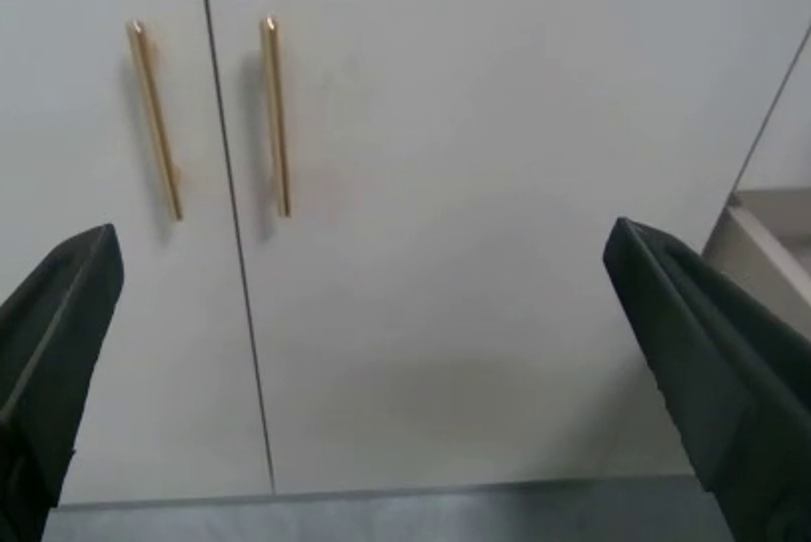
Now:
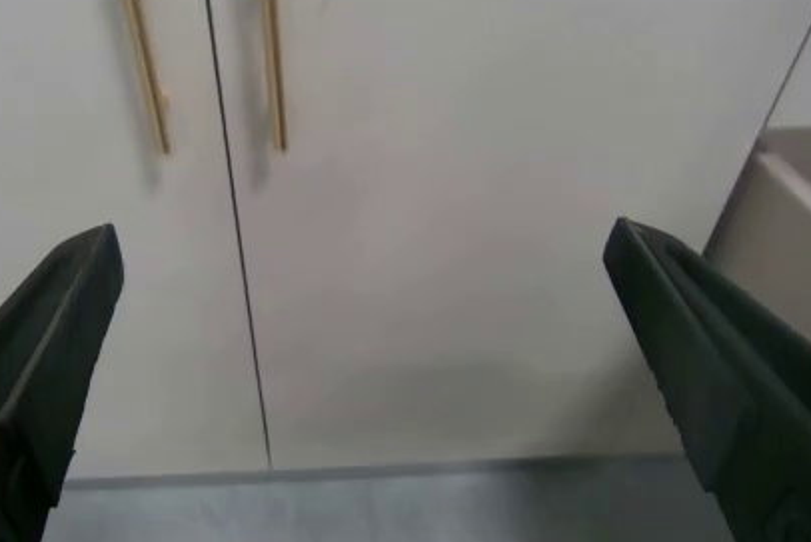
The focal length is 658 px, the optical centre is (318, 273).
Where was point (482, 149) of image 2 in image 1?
[472, 208]
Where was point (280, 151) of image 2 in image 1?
[284, 212]
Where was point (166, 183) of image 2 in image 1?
[177, 241]
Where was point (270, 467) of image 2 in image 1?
[272, 490]
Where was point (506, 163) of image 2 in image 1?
[495, 220]
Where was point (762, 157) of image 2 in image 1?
[733, 210]
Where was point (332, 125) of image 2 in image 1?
[332, 188]
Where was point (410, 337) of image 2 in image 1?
[406, 373]
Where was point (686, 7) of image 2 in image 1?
[660, 84]
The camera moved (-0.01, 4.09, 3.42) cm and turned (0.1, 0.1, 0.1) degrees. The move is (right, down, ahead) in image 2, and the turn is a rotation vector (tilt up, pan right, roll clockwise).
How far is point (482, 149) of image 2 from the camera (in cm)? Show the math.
Same point in image 1: (472, 208)
Lens distortion: small
Without the rotation = (472, 208) rotated by (-0.1, -0.1, -0.1) degrees = (471, 209)
Parallax in y = 209 - 149 = 60 px
Pixels from centre = 209 - 273 = -64 px
Depth = (focal length × move down - pixels from centre × move ahead) / parallax = (658 × 4.09 - (-64) × 3.42) / 60 = (2691.22 - (-218.88)) / 60 = 2910.1 / 60 = 48.5 cm
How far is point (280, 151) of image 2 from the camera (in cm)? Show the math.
Same point in image 1: (284, 212)
Lens distortion: small
Without the rotation = (284, 212) rotated by (-0.1, -0.1, -0.1) degrees = (283, 213)
Parallax in y = 213 - 151 = 62 px
Pixels from centre = 213 - 273 = -60 px
Depth = (focal length × move down - pixels from centre × move ahead) / parallax = (658 × 4.09 - (-60) × 3.42) / 62 = (2691.22 - (-205.2)) / 62 = 2896.42 / 62 = 46.7 cm
